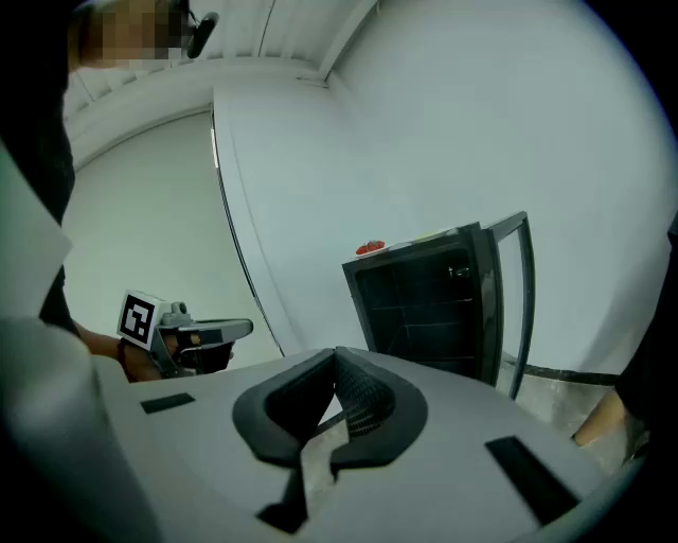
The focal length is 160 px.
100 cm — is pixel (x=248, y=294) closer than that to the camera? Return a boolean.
True
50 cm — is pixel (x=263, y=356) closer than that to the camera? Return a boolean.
False
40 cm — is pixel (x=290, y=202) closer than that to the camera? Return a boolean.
False
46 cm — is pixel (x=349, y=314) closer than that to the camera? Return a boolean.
False
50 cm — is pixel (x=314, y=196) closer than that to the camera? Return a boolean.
False
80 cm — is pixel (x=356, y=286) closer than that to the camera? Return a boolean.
True
